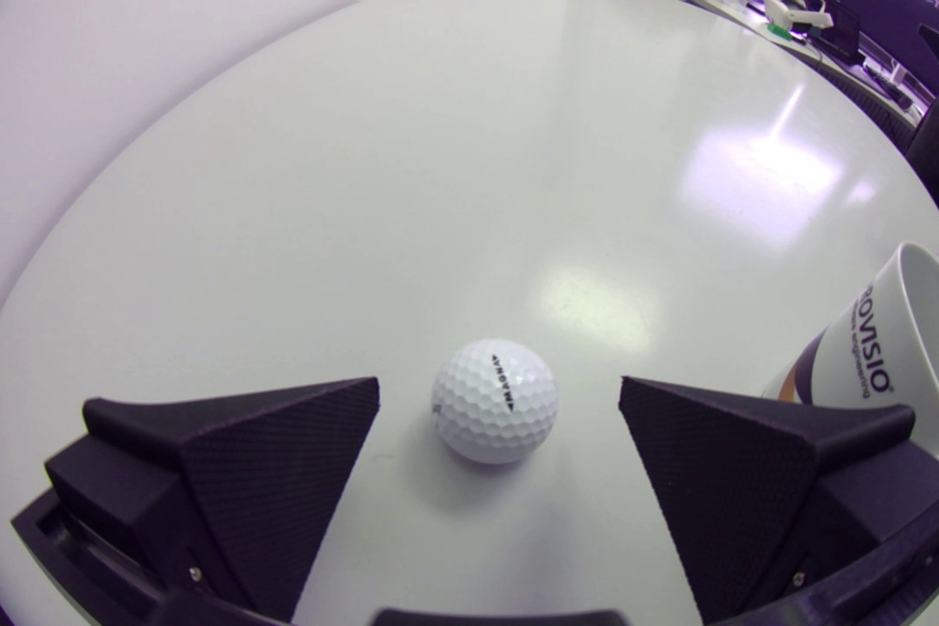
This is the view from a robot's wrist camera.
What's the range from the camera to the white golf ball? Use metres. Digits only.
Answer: 0.114
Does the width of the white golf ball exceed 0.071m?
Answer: No
